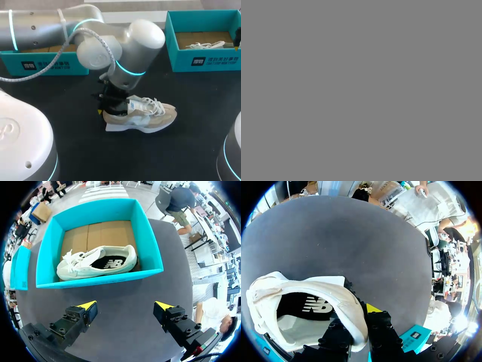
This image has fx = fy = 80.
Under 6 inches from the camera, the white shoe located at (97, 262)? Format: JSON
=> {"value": false}
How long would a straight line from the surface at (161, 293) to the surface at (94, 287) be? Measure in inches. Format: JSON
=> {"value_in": 10.7}
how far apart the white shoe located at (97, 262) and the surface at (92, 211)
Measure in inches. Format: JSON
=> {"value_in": 9.1}
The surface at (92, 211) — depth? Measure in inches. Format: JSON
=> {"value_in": 9.1}
